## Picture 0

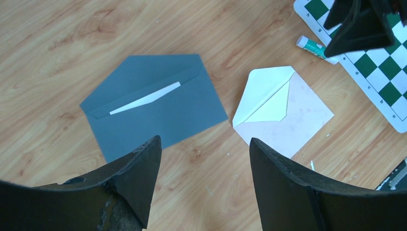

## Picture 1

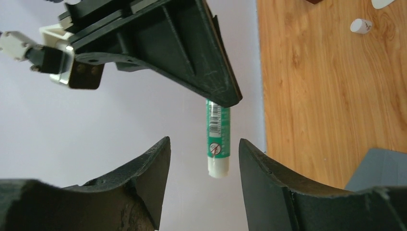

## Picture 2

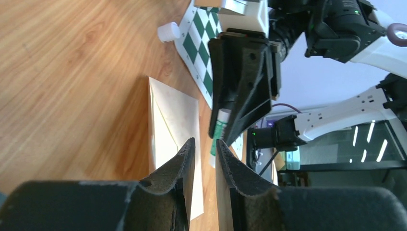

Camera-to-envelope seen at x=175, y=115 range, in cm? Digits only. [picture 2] 25.8
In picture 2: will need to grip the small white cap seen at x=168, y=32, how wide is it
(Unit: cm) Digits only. 2.6
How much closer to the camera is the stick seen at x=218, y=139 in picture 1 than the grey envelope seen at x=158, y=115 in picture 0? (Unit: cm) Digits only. 20.1
